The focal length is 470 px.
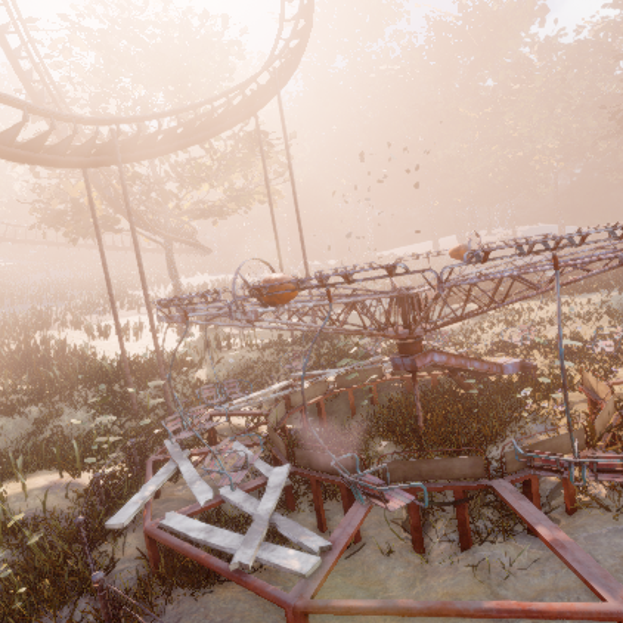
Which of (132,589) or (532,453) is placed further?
(132,589)

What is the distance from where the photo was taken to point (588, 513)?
7098mm

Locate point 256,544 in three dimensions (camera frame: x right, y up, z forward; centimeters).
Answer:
(-71, -296, 583)

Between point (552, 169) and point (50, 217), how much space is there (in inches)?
3021

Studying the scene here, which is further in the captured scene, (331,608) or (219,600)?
(219,600)

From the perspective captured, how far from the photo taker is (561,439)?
7212 mm

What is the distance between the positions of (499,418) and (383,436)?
99.6 inches

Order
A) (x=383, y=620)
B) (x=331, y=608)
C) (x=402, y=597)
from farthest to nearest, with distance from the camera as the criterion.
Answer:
(x=402, y=597) → (x=383, y=620) → (x=331, y=608)

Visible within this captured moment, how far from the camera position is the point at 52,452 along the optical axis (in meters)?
13.8

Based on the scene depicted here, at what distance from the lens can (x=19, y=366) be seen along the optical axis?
76.7 feet

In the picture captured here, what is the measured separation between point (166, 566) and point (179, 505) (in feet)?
8.22

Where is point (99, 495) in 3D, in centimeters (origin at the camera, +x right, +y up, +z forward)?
(-431, -375, 924)

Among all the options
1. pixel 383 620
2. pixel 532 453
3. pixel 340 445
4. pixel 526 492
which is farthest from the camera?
pixel 340 445

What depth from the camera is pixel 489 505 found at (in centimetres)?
790

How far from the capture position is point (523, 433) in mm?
9930

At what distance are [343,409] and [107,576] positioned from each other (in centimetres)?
828

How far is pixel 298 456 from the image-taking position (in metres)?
8.24

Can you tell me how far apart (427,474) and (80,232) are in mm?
28443

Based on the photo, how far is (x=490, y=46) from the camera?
64.9 metres

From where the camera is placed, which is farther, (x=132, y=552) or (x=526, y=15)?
(x=526, y=15)

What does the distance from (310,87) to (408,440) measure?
74.0 m

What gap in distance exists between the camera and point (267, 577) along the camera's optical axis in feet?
23.4

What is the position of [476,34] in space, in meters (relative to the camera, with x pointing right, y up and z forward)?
(21.67, 36.49, 65.44)
